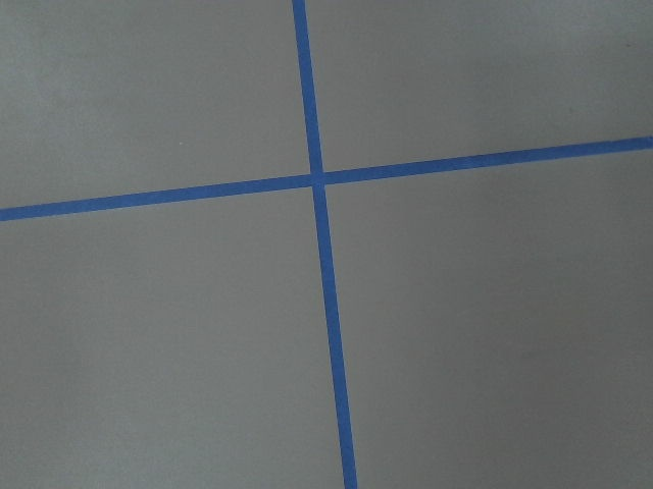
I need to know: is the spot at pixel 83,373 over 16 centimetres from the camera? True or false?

true

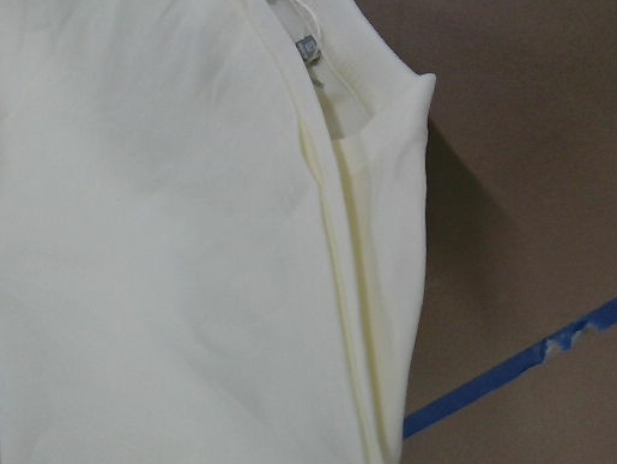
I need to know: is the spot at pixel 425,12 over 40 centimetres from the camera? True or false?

false

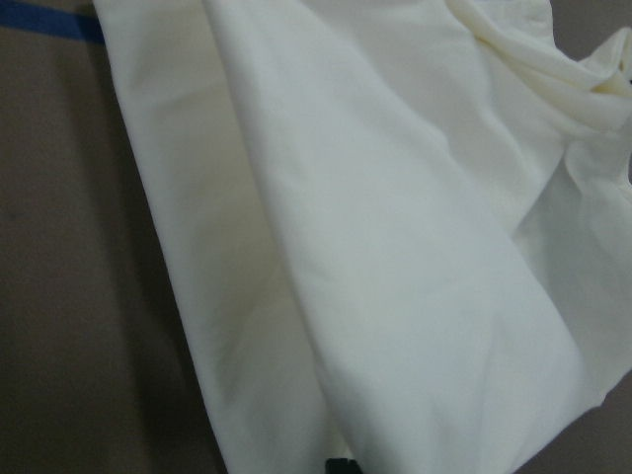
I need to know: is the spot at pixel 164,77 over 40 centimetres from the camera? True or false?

false

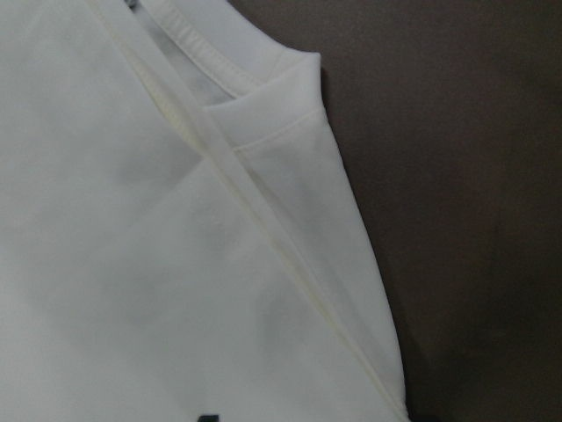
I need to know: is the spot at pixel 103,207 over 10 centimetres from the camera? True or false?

true

